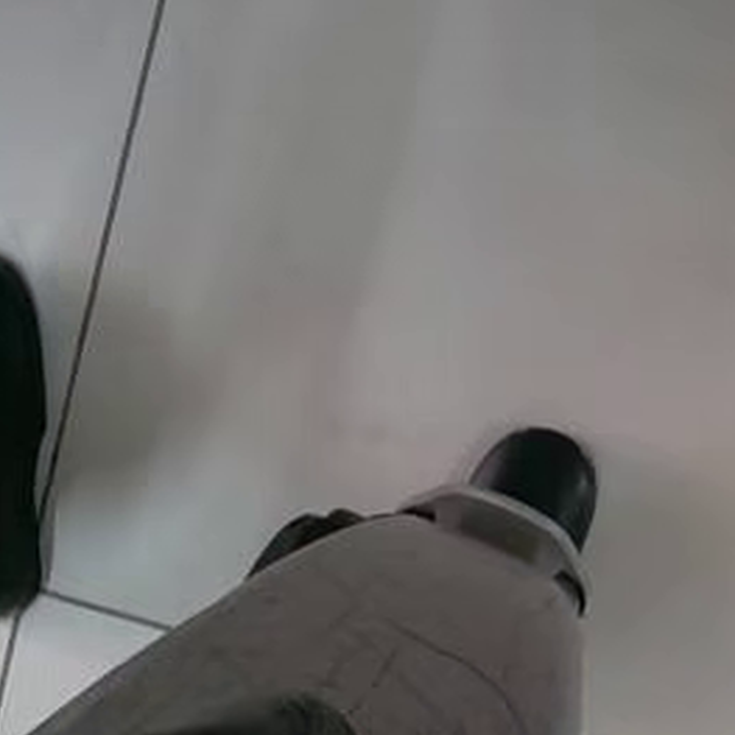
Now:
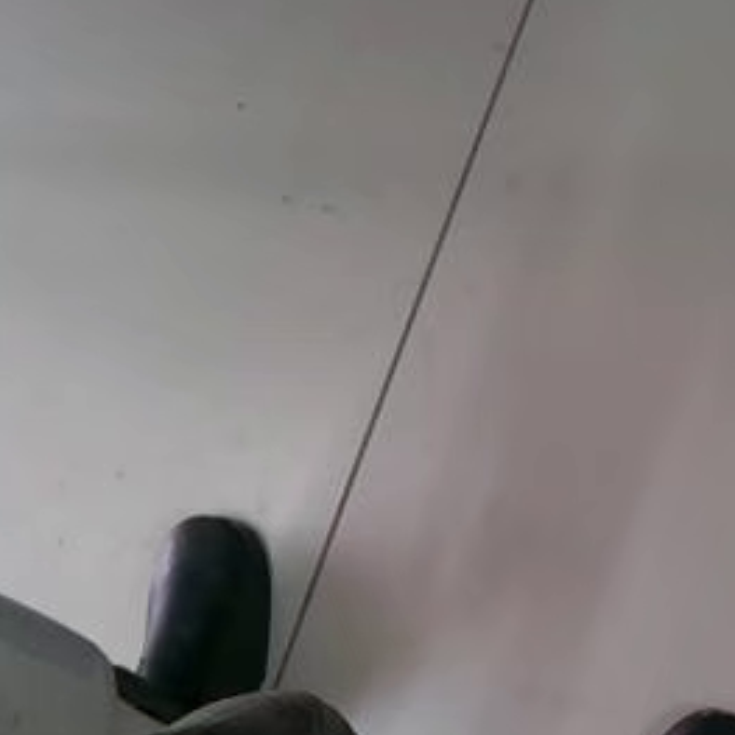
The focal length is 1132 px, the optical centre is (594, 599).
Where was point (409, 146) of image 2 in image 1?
out of view
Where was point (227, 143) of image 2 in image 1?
out of view
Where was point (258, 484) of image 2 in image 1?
[6, 209]
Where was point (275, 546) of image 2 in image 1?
[35, 278]
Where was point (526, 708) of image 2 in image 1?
[335, 442]
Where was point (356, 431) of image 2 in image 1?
[112, 143]
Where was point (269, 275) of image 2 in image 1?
out of view
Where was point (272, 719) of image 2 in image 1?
on the gripper
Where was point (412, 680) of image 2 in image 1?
[208, 420]
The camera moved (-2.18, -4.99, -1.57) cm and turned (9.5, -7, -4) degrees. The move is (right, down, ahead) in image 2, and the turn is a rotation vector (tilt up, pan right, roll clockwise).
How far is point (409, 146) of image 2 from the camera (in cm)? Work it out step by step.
In image 1: out of view, so can't triangulate
Estimated depth ≈ 63.8 cm
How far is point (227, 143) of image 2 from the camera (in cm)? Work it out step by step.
In image 1: out of view, so can't triangulate
Estimated depth ≈ 65.1 cm
